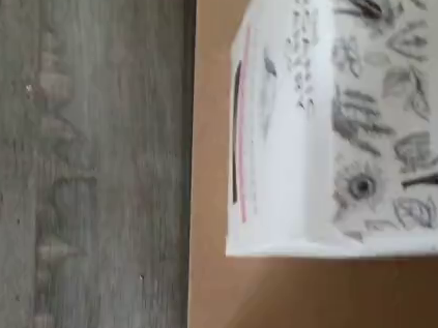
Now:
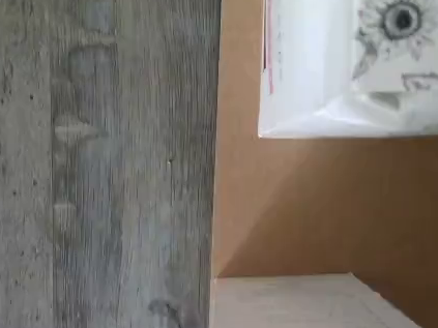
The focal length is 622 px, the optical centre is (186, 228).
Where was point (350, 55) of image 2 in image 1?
[329, 208]
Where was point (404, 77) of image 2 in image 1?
[366, 222]
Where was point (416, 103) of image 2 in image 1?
[374, 239]
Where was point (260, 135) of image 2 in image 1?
[227, 253]
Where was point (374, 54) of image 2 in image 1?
[345, 207]
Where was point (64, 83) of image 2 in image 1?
[48, 209]
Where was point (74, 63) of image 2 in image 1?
[57, 193]
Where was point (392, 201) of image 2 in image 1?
[337, 309]
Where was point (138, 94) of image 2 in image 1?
[113, 219]
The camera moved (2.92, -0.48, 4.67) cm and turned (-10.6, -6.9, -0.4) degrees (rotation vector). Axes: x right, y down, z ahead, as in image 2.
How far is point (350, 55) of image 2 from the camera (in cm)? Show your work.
Same point in image 1: (329, 208)
Lens distortion: small
Without the rotation = (329, 208) rotated by (10.6, 6.9, 0.4) degrees = (416, 89)
Disparity in x = 416 − 350 = 66 px
Pixels from centre = 416 − 186 = 230 px
Depth = (focal length × move right − pixels from centre × move ahead) ÷ disparity = (622 × 2.92 − 230 × 4.67) ÷ 66 = (1816.24 − 1074.1) ÷ 66 = 742.14 ÷ 66 = 11.2 cm
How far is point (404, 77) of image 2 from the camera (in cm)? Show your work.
Same point in image 1: (366, 222)
Lens distortion: small
Without the rotation = (366, 222) rotated by (10.6, 6.9, 0.4) degrees = (456, 104)
Disparity in x = 456 − 404 = 52 px
Pixels from centre = 456 − 186 = 270 px
Depth = (focal length × move right − pixels from centre × move ahead) ÷ disparity = (622 × 2.92 − 270 × 4.67) ÷ 52 = (1816.24 − 1260.9) ÷ 52 = 555.34 ÷ 52 = 10.7 cm
